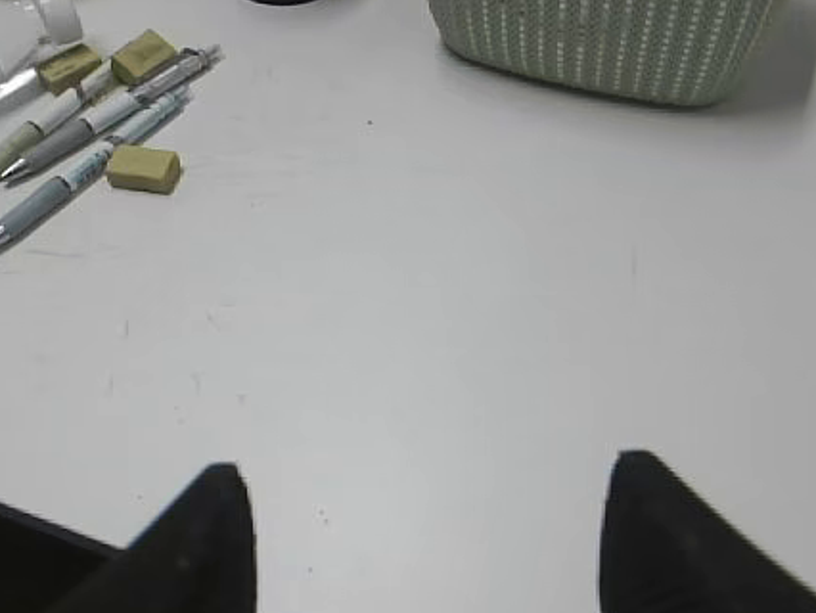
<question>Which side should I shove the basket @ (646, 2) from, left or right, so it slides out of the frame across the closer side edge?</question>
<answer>Left</answer>
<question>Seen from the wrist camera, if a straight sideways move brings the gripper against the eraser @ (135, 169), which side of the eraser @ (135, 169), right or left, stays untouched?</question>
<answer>Left</answer>
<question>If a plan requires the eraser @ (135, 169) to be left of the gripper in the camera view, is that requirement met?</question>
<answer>Yes</answer>
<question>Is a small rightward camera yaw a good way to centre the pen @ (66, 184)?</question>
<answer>No</answer>
